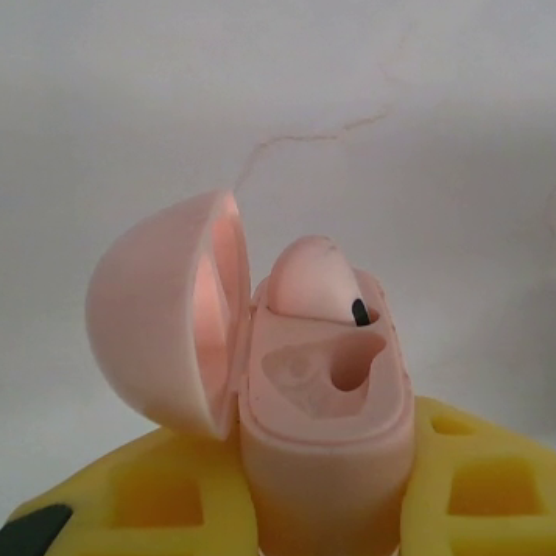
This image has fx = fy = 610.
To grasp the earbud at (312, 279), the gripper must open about 12 mm.
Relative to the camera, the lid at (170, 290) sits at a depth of 66 mm.
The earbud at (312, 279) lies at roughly 85 mm from the camera.
